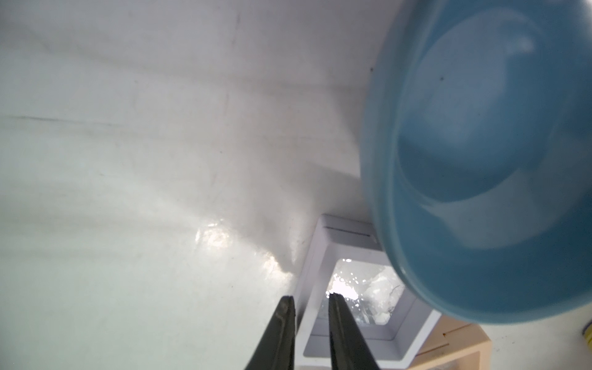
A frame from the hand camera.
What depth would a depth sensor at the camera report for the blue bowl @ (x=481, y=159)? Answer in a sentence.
From where the picture was taken, the blue bowl @ (x=481, y=159) is about 89 mm away.
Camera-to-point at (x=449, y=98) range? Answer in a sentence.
From the viewpoint of this photo, the point at (x=449, y=98) is 81 mm away.
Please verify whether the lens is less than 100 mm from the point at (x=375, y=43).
yes
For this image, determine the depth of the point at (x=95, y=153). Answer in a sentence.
The point at (x=95, y=153) lies at roughly 75 mm from the camera.
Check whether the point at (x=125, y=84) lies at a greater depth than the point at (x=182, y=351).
no
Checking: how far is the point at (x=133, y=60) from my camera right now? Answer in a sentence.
In this image, the depth of the point at (x=133, y=60) is roughly 66 mm.
